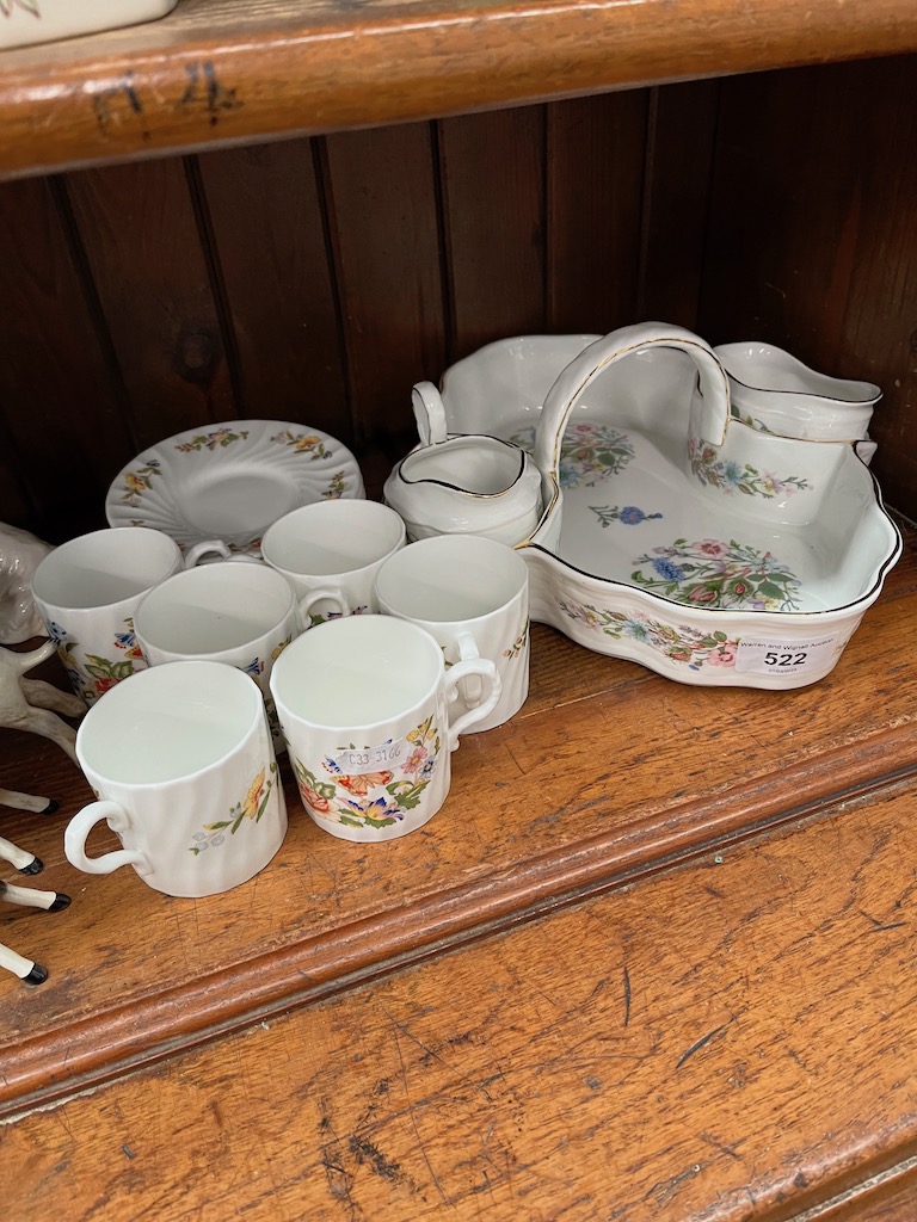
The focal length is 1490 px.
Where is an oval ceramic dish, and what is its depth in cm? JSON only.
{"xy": [677, 507], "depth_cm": 72.4}
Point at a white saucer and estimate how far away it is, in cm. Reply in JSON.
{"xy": [231, 481], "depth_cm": 72.8}
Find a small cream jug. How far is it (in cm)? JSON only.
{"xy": [462, 480], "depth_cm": 67.5}
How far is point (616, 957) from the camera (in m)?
0.55
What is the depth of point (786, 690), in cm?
63.2
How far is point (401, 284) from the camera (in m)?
0.76
